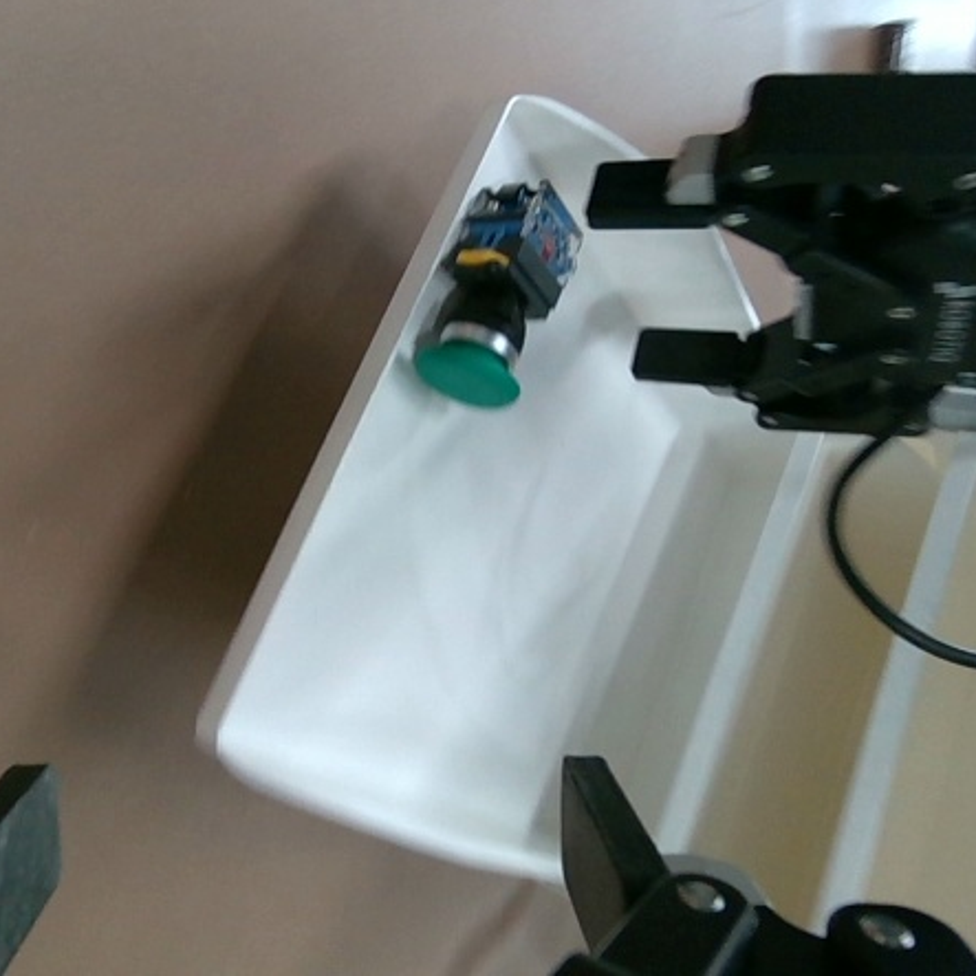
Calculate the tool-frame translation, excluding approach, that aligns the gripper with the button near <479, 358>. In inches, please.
1.9 inches to the right, then 3.3 inches up
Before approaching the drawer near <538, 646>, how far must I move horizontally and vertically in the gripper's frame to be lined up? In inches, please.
3.5 inches to the right, then 1.8 inches down
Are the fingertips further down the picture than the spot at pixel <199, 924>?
no
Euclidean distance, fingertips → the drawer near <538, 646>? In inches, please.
9.7 inches
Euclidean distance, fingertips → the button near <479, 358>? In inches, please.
6.5 inches
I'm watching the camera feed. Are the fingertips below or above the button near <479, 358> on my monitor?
below
